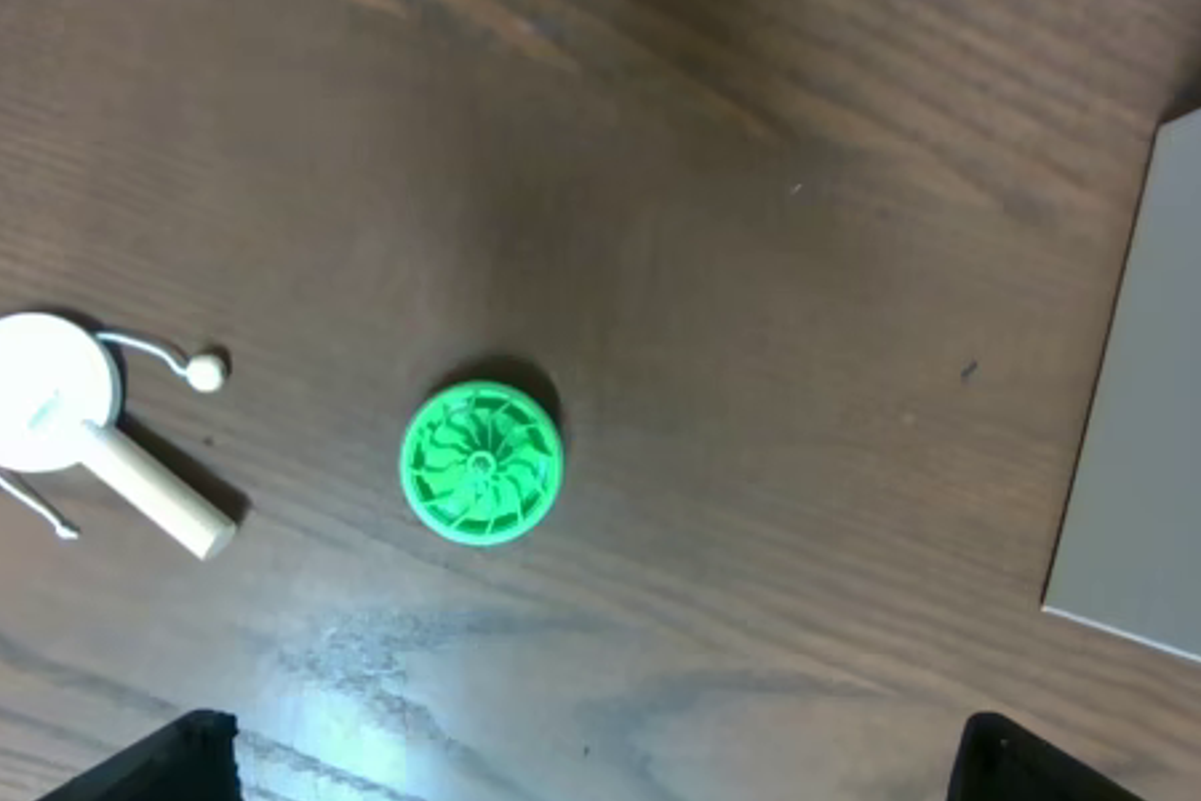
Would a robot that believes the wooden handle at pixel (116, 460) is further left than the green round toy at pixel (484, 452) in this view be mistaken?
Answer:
No.
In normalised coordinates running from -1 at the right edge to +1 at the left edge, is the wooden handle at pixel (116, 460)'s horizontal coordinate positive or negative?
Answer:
Positive.
